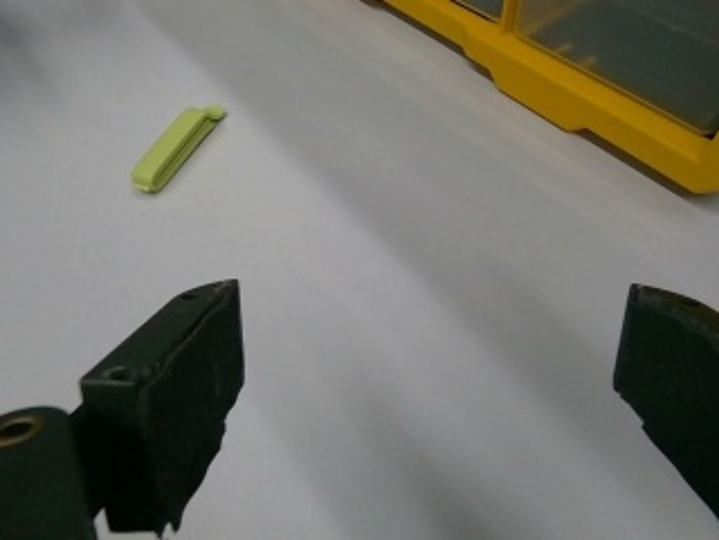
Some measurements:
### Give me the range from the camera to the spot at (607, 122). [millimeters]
222 millimeters or so.

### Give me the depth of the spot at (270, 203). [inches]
Close to 9.3 inches.

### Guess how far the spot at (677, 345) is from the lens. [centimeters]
It's roughly 8.0 centimeters from the lens.

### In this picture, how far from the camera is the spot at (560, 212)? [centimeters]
Close to 21.7 centimeters.

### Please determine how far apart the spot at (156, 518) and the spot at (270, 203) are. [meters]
roughly 0.183 meters

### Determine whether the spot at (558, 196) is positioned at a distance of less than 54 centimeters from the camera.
Yes

